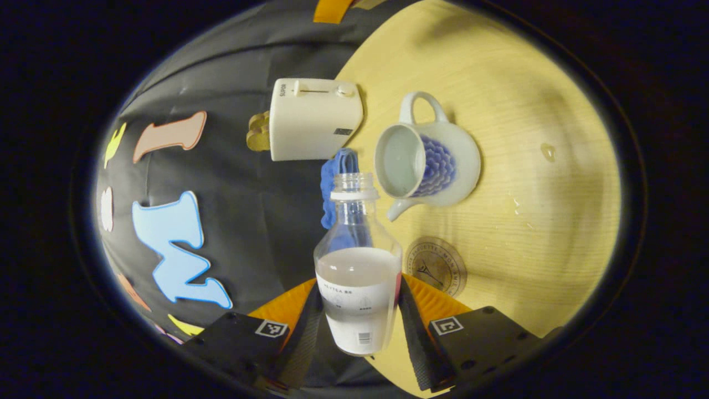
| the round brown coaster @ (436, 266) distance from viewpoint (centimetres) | 20 |
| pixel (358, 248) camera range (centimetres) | 10 |
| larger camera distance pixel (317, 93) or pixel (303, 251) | pixel (303, 251) |
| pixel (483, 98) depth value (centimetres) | 11 |
